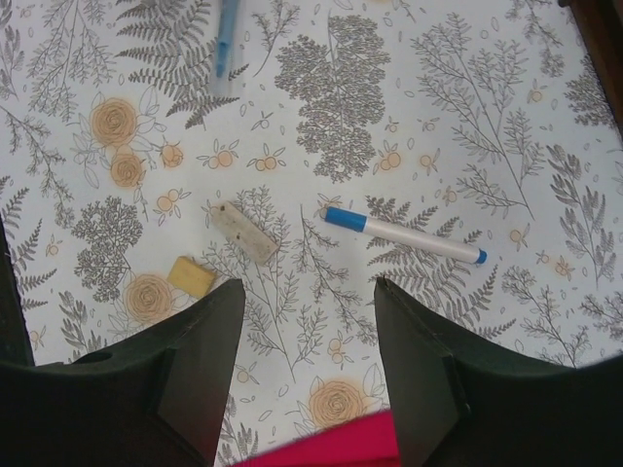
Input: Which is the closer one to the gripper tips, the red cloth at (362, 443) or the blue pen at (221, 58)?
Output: the red cloth
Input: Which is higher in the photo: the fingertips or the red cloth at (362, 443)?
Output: the fingertips
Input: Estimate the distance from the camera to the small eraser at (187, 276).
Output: 11.5 inches
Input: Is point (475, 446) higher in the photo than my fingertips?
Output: no
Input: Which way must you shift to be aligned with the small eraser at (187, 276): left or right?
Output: left
